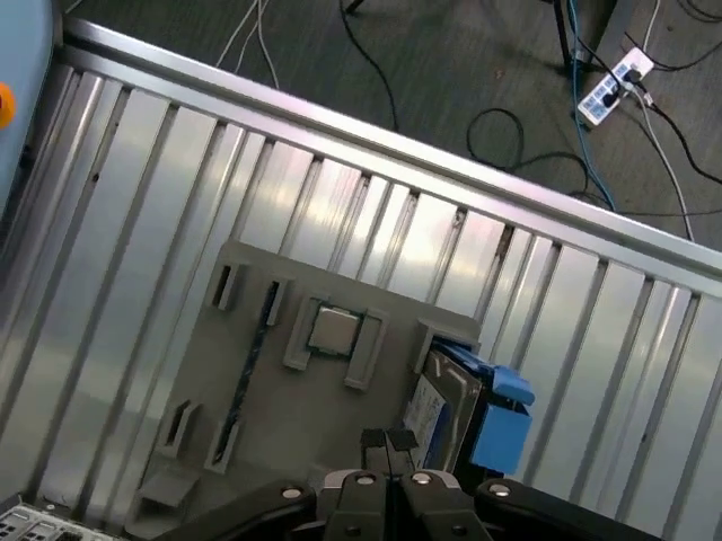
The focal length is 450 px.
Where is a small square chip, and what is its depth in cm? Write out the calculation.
Location: (333, 330)
Edges: (327, 353), (341, 309)
Size in the image = sqrt((341 - 327)^2 + (353 - 309)^2) = 46 px
Actual size: about 3.4 cm
Distance from the camera = focal length * actual size / size in the image = 450 * 3.4 / 46 = 33.3 cm
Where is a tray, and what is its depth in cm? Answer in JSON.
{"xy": [283, 428], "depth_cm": 33.5}
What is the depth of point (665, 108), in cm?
122.0
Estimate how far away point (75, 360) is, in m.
0.343
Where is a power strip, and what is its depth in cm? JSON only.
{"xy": [610, 85], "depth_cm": 118.9}
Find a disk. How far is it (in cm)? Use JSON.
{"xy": [433, 406], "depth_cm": 25.0}
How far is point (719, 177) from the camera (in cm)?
122.4
